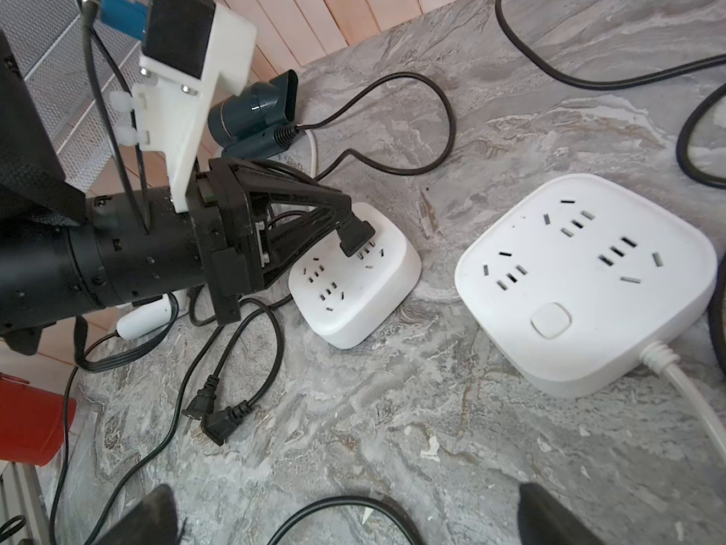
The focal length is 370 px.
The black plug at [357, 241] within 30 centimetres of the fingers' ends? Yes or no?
yes

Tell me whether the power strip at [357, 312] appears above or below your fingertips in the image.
above

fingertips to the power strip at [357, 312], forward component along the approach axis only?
16.8 centimetres

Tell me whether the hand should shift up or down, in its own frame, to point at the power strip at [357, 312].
down

